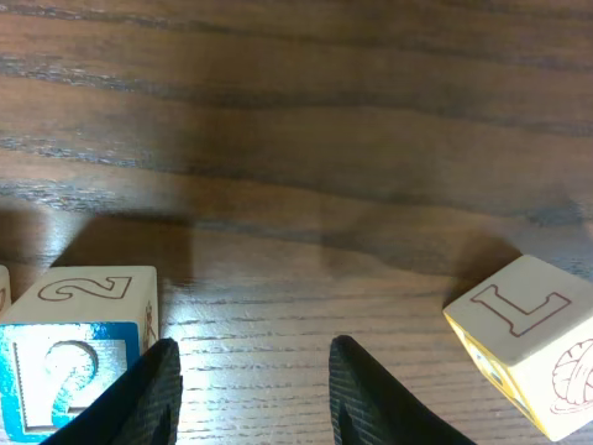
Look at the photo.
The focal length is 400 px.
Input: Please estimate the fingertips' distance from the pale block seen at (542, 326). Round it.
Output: around 7 centimeters
